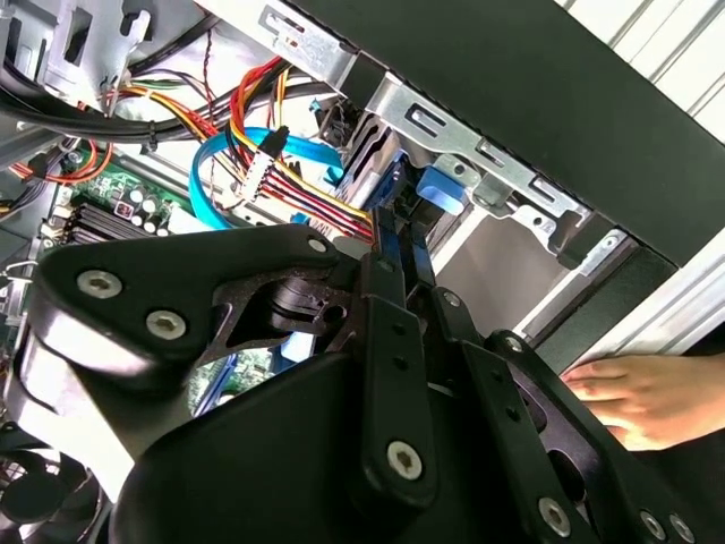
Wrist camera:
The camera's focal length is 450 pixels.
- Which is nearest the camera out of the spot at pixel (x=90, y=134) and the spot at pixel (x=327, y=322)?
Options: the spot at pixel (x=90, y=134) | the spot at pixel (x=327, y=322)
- the spot at pixel (x=327, y=322)
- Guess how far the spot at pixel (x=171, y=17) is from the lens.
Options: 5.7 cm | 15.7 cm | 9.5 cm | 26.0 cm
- 26.0 cm
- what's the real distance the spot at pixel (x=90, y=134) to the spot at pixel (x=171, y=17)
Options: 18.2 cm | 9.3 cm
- 9.3 cm
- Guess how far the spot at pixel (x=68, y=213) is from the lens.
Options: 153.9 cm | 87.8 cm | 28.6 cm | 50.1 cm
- 28.6 cm
